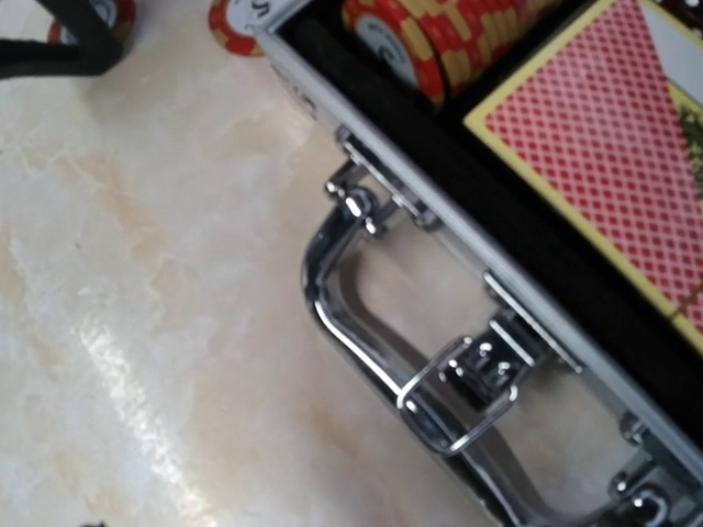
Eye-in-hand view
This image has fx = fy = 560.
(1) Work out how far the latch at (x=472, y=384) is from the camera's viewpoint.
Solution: 12.6 cm
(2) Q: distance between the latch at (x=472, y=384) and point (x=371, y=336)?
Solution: 3.0 cm
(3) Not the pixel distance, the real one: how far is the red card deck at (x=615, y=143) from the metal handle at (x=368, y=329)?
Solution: 7.8 cm
